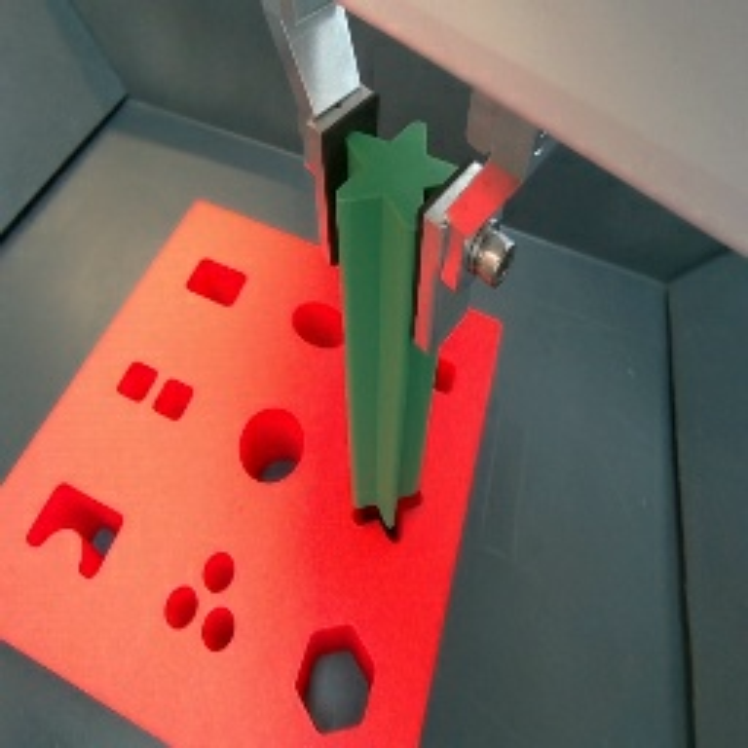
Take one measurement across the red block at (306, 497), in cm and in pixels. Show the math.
Physical size ≈ 23.5 cm
Endpoints: (32, 443), (459, 528)
Apparent size = √((459 - 32)² + (528 - 443)²) = 435 px
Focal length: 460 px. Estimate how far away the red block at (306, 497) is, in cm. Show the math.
Distance from the camera = focal length × physical size / apparent size = 460 × 23.5 / 435 = 24.9 cm
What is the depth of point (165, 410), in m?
0.272
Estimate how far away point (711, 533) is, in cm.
27.8
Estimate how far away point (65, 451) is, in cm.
24.7
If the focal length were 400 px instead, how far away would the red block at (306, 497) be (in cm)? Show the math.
Distance from the camera = focal length × physical size / apparent size = 400 × 23.5 / 435 = 21.6 cm
